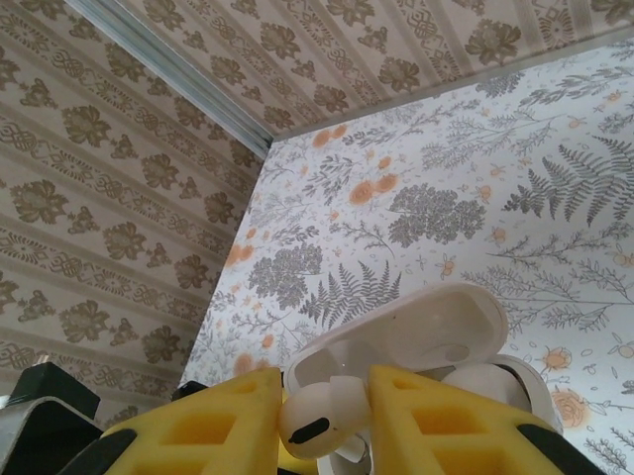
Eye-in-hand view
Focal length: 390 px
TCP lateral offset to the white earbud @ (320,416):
Left: 1 mm
